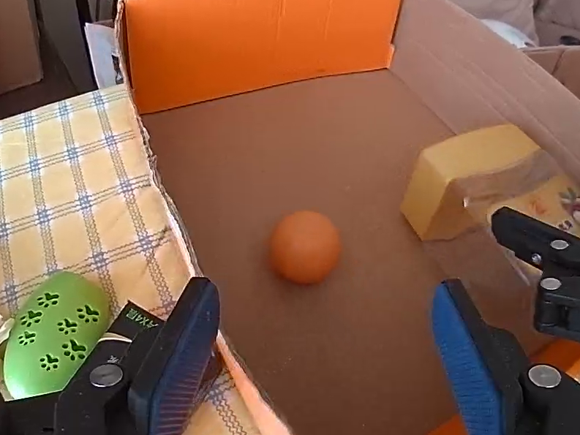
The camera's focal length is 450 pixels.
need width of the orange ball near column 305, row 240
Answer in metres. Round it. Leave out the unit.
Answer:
0.04
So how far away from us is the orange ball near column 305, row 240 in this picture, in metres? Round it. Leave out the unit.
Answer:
0.23
